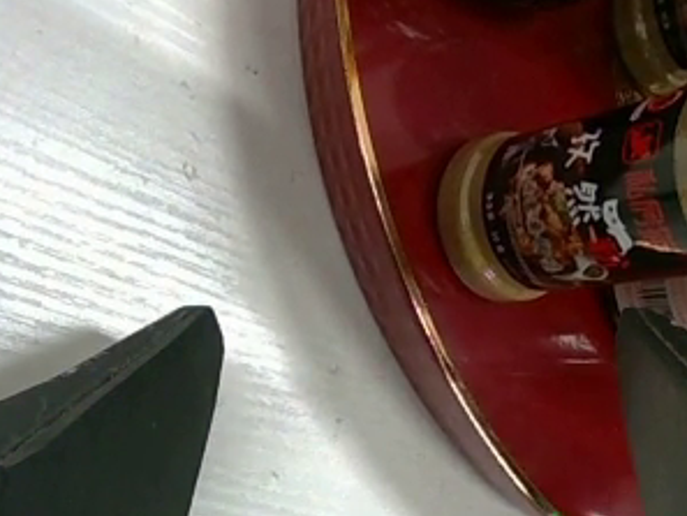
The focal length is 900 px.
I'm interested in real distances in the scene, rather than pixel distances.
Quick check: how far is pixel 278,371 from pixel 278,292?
1.6 cm

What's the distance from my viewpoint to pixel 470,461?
21.0 cm

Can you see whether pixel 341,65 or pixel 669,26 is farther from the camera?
pixel 669,26

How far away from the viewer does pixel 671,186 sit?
15.6 cm

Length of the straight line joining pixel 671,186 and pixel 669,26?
10.5 cm

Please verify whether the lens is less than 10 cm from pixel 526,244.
nope

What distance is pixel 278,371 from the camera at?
18.3 cm

